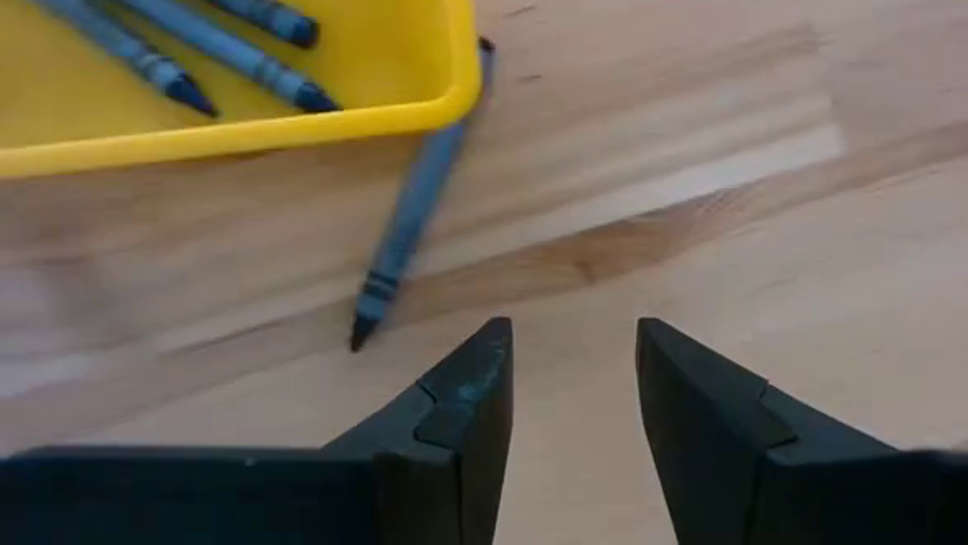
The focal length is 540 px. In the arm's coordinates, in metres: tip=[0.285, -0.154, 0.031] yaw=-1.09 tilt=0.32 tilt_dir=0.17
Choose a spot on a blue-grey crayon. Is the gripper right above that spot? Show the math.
Blue-grey crayon: at (431, 170)
Where the gripper would land: (553, 313)
Gap right in the image ≈ -0.033 m
Gap up in the image ≈ 0.039 m
Image right, in the arm's axes = (cos(yaw), sin(yaw)) = (cos(-1.09), sin(-1.09)) = (0.462, -0.887)
Image up, in the arm's axes = (-sin(yaw), cos(yaw)) = (0.887, 0.462)
Move = gap right * image right + gap up * image up = -0.033 * (0.462, -0.887) + 0.039 * (0.887, 0.462) = (0.019, 0.047) m
New position = tip + move = (0.285, -0.154) + (0.019, 0.047) = (0.304, -0.107) m
Length of the move = sqrt(0.019^2 + 0.047^2) = 0.051 m
Lined up (within 0.02 m)? 0.051 >= 0.02, so no
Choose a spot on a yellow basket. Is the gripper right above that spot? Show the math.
Yellow basket: at (86, 118)
Where the gripper would land: (553, 313)
Gap right in the image ≈ -0.123 m
Gap up in the image ≈ 0.054 m
Image right, in the arm's axes = (cos(yaw), sin(yaw)) = (cos(-1.09), sin(-1.09)) = (0.462, -0.887)
Image up, in the arm's axes = (-sin(yaw), cos(yaw)) = (0.887, 0.462)
Move = gap right * image right + gap up * image up = -0.123 * (0.462, -0.887) + 0.054 * (0.887, 0.462) = (-0.009, 0.134) m
New position = tip + move = (0.285, -0.154) + (-0.009, 0.134) = (0.276, -0.020) m
Length of the move = sqrt((-0.009)^2 + 0.134^2) = 0.134 m
Lined up (within 0.02 m)? 0.134 >= 0.02, so no
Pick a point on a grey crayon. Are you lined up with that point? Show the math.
Grey crayon: at (63, 0)
Where the gripper would land: (553, 313)
Gap right in the image ≈ -0.122 m
Gap up in the image ≈ 0.080 m
Image right, in the arm's axes = (cos(yaw), sin(yaw)) = (cos(-1.09), sin(-1.09)) = (0.462, -0.887)
Image up, in the arm's axes = (-sin(yaw), cos(yaw)) = (0.887, 0.462)
Move = gap right * image right + gap up * image up = -0.122 * (0.462, -0.887) + 0.080 * (0.887, 0.462) = (0.015, 0.145) m
New position = tip + move = (0.285, -0.154) + (0.015, 0.145) = (0.300, -0.009) m
Length of the move = sqrt(0.015^2 + 0.145^2) = 0.146 m
Lined up (within 0.02 m)? 0.146 >= 0.02, so no
